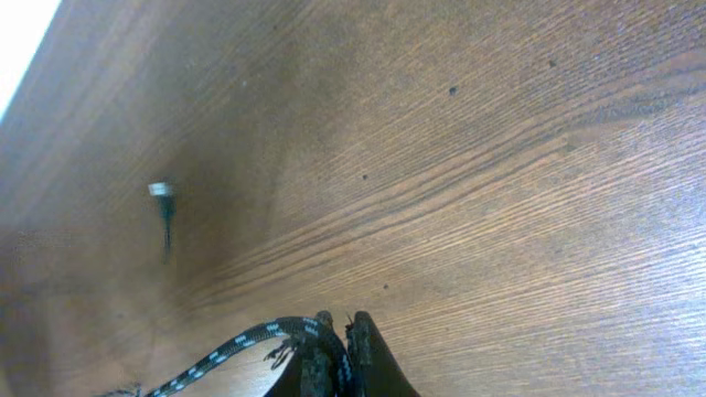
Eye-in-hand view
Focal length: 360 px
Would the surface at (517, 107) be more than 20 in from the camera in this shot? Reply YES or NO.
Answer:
NO
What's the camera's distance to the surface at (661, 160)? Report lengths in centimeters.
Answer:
around 18.9 cm
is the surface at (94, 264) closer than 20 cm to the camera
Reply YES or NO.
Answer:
NO
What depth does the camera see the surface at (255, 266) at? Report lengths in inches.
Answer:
around 13.6 in
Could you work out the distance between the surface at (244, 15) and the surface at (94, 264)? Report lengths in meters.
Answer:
around 0.415 m
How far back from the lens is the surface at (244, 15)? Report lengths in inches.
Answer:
around 12.1 in
